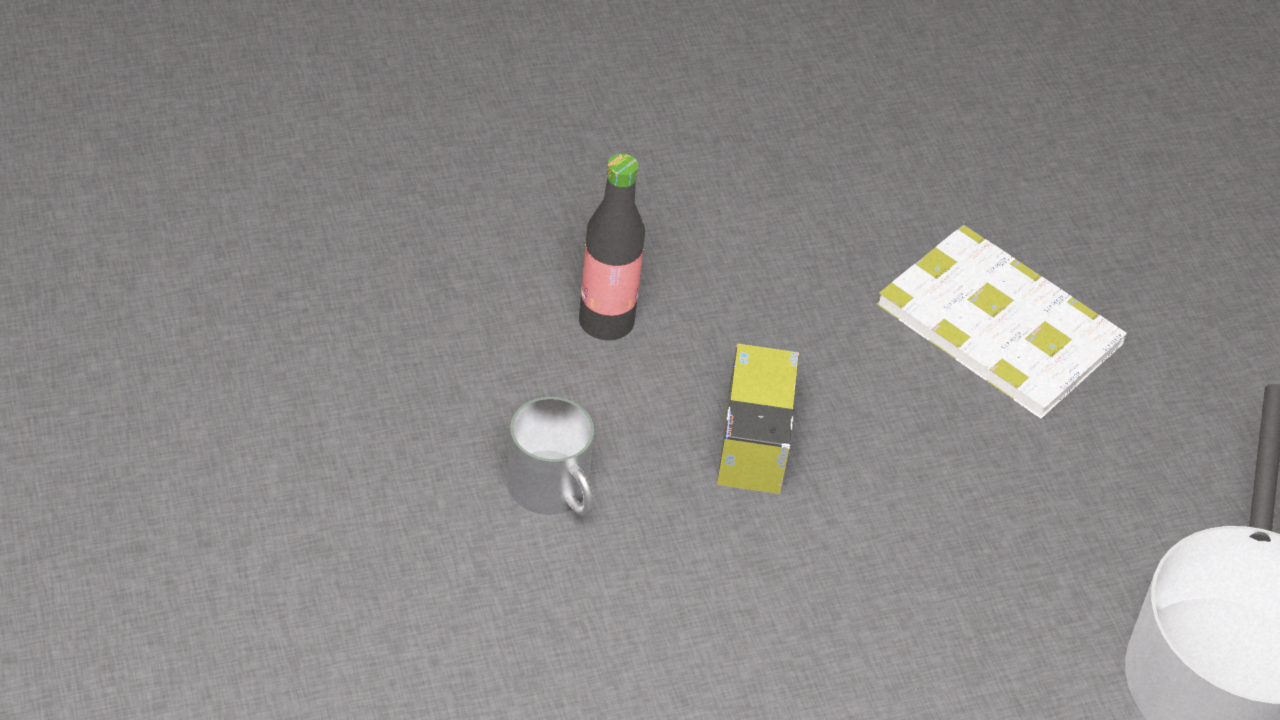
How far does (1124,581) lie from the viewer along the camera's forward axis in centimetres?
230.8

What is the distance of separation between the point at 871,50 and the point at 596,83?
34.4cm

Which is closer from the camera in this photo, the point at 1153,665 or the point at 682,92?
the point at 1153,665

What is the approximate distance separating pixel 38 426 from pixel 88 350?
0.359ft

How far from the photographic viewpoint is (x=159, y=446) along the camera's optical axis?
232.2 centimetres

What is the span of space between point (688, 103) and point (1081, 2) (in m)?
0.548

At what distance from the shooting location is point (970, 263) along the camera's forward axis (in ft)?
8.390

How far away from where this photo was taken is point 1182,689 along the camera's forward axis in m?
2.130

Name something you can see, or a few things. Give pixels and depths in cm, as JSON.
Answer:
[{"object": "box", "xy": [758, 419], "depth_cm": 230.5}, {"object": "mug", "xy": [551, 457], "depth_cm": 234.8}]

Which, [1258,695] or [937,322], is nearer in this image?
[1258,695]

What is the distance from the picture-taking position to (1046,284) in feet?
8.351

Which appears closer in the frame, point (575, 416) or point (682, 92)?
point (575, 416)

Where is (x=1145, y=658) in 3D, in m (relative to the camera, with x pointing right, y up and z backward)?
(0.474, -0.280, -2.174)

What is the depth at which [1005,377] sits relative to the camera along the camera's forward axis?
8.038 ft

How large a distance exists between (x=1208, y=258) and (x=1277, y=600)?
1.626 ft

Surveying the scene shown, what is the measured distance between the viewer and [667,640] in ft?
7.274

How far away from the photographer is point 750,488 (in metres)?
2.344

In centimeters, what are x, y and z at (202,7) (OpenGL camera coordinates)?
(-52.1, 42.0, -276.1)
